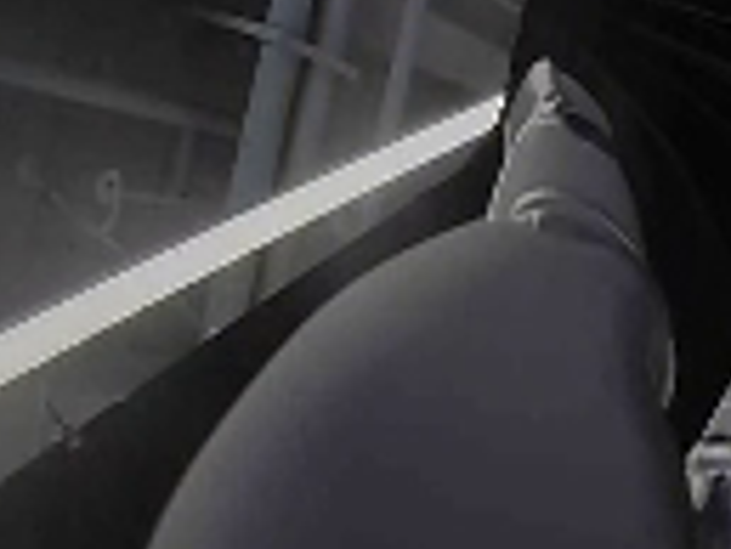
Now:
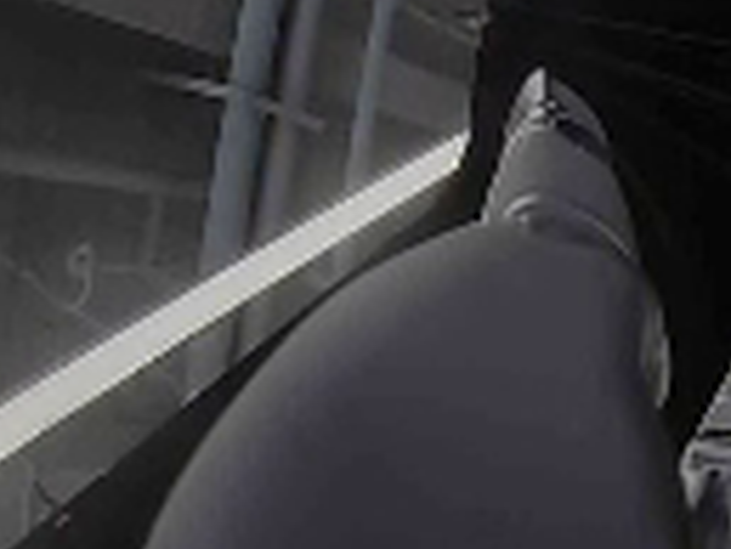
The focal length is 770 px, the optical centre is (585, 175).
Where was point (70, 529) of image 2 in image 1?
[82, 452]
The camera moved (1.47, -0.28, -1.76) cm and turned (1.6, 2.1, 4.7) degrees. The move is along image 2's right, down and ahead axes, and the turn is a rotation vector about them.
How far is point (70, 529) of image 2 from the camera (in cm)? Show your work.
Match in image 1: (82, 452)
Lens distortion: too large to triangulate
Depth by eye ≈ 89.3 cm
